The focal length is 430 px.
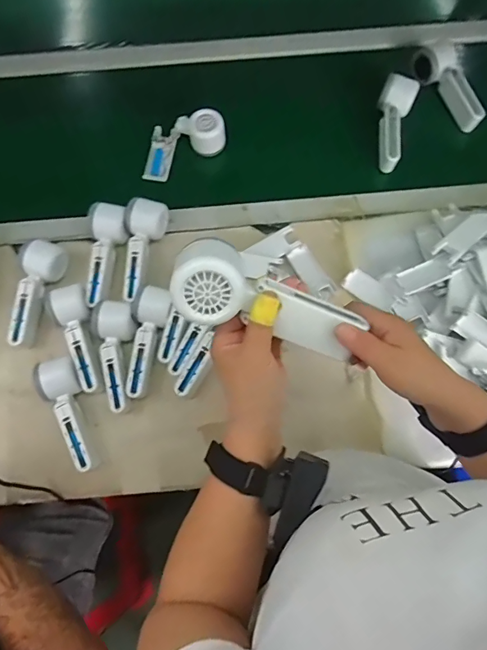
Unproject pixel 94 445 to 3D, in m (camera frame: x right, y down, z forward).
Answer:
(-0.220, 0.177, 0.628)

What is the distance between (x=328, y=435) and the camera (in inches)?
24.84

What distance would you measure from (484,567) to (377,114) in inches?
27.35

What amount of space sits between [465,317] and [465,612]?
1.573 ft

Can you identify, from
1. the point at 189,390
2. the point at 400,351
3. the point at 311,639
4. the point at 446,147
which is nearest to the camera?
the point at 311,639

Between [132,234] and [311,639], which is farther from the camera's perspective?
[132,234]

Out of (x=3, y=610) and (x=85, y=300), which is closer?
(x=3, y=610)

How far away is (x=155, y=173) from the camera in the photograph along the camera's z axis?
2.392 feet

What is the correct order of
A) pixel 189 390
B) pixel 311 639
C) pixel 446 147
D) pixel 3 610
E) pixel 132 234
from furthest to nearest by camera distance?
pixel 446 147 → pixel 132 234 → pixel 189 390 → pixel 3 610 → pixel 311 639

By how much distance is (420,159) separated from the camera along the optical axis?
852mm

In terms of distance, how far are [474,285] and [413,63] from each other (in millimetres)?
413

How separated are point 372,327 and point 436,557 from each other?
181 mm

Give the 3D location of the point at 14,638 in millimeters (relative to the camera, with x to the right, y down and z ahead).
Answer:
(-246, 337, 458)

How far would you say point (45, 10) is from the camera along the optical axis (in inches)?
53.88

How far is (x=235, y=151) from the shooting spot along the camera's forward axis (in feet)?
2.653

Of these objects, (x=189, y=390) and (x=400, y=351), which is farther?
(x=189, y=390)

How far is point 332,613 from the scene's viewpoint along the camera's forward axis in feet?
0.745

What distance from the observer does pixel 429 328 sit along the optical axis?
24.97 inches

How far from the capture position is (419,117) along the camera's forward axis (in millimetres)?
798

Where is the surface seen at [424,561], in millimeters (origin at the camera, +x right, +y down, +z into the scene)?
(103, 134, 242)

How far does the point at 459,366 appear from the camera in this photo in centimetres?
62.0

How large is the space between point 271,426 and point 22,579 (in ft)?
1.201

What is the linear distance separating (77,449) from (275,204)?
47.5cm
